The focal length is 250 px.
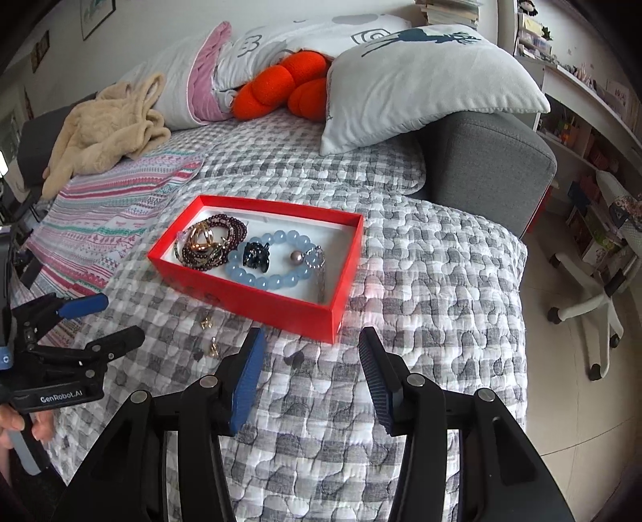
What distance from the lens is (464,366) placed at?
0.170m

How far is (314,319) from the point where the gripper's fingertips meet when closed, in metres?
0.037

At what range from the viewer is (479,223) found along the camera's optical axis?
0.277 meters

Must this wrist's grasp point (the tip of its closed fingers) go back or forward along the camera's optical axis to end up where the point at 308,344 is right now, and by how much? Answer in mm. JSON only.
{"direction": "forward", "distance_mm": 67}

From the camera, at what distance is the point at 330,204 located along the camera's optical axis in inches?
12.07

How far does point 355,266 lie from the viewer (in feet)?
0.697

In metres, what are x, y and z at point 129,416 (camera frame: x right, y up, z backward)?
(-0.058, -0.045, -0.050)

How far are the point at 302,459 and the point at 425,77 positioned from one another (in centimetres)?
45.8

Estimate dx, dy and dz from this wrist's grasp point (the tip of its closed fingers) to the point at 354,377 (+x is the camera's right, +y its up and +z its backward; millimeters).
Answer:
(30, -44, -45)

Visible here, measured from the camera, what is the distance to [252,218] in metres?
0.238

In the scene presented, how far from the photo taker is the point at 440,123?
0.288 meters

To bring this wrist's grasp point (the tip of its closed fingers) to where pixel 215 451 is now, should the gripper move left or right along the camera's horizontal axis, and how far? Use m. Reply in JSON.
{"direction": "left", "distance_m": 0.028}

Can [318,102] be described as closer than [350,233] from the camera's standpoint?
No

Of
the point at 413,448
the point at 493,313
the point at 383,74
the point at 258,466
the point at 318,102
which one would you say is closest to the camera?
the point at 413,448

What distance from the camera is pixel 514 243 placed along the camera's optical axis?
0.275m

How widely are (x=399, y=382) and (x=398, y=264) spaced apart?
181 mm

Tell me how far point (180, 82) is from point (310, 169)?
71.1 centimetres

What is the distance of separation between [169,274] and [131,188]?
0.525m

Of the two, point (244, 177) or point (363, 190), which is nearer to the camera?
point (363, 190)

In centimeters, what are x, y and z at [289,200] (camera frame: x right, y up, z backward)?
(-3.3, 9.5, -32.1)

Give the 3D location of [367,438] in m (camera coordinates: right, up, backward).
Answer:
(0.038, -0.119, -0.143)

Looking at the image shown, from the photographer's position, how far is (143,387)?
167 millimetres

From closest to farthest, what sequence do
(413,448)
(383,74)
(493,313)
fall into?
1. (413,448)
2. (493,313)
3. (383,74)

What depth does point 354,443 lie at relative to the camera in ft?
0.465

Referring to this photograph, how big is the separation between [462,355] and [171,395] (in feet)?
0.686

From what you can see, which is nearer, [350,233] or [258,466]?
[258,466]
